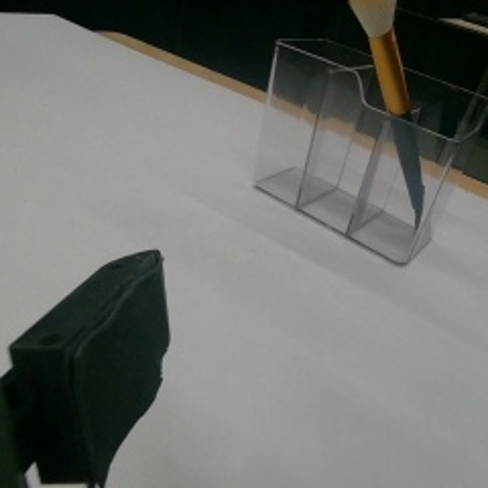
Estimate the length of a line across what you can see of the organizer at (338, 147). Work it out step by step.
Actual size ≈ 12.5 cm
Edge pixels: (266, 116), (449, 183)
Apparent size = √((449 − 266)² + (183 − 116)²) = 195 px
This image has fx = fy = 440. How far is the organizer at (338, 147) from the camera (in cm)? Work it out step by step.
Distance = focal length × actual size / apparent size = 440 × 12.5 / 195 = 28.2 cm
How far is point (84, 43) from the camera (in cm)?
52.4
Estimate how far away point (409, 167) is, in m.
0.249
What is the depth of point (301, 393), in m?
0.185
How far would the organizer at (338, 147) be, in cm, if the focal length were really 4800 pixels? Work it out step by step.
Distance = focal length × actual size / apparent size = 4800 × 12.5 / 195 = 307.7 cm
